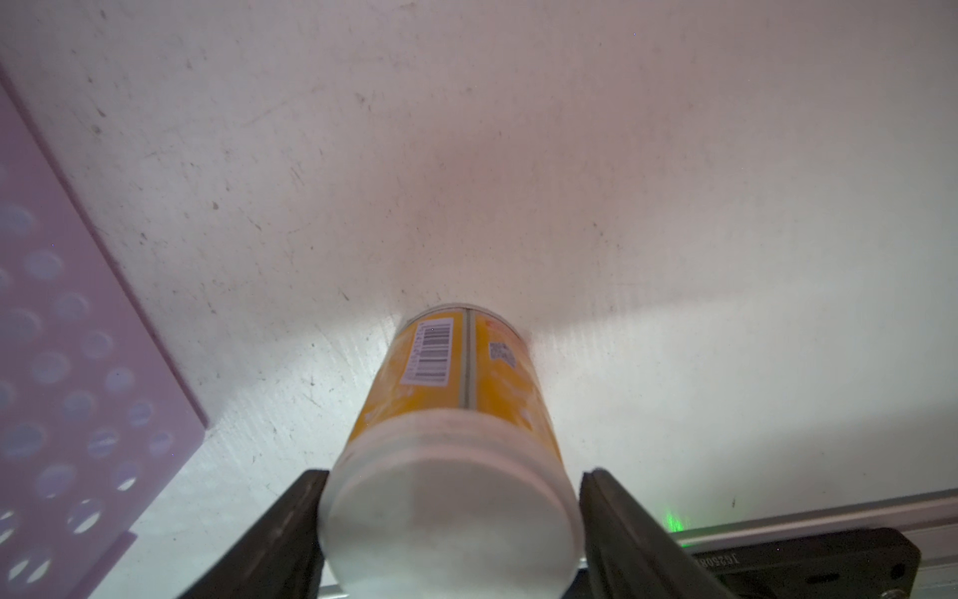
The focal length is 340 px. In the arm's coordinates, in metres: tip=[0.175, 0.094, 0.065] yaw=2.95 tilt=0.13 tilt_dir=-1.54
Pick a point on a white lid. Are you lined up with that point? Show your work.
White lid: pixel (450, 518)
Spot straight below the gripper: (465, 489)
Error right in the picture ≈ -0.002 m
Error up in the picture ≈ 0.007 m (measured parallel to the ground, though from here the point appears below the landing spot)
Picture right, in the arm's axes = (cos(yaw), sin(yaw)) = (cos(2.95), sin(2.95)) = (-0.982, 0.190)
Picture up, in the arm's axes = (-sin(yaw), cos(yaw)) = (-0.190, -0.982)
Move = error right · picture right + error up · picture up = -0.002 · (-0.982, 0.190) + 0.007 · (-0.190, -0.982) = (0.001, -0.007) m
Target = tip + move = (0.175, 0.094) + (0.001, -0.007) = (0.176, 0.087) m
Distance to move = √(0.001² + (-0.007)²) = 0.007 m
Lined up (within 0.02 m)? 0.007 < 0.02, so yes
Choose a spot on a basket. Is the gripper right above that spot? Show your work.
Basket: pixel (78, 363)
Spot straight below the gripper: (465, 489)
Error right in the picture ≈ -0.140 m
Error up in the picture ≈ 0.018 m
Picture right, in the arm's axes = (cos(yaw), sin(yaw)) = (cos(2.95), sin(2.95)) = (-0.982, 0.190)
Picture up, in the arm's axes = (-sin(yaw), cos(yaw)) = (-0.190, -0.982)
Move = error right · picture right + error up · picture up = -0.140 · (-0.982, 0.190) + 0.018 · (-0.190, -0.982) = (0.134, -0.044) m
Target = tip + move = (0.175, 0.094) + (0.134, -0.044) = (0.309, 0.050) m
Distance to move = √(0.134² + (-0.044)²) = 0.141 m
Lined up (within 0.02 m)? 0.141 ≥ 0.02, so no
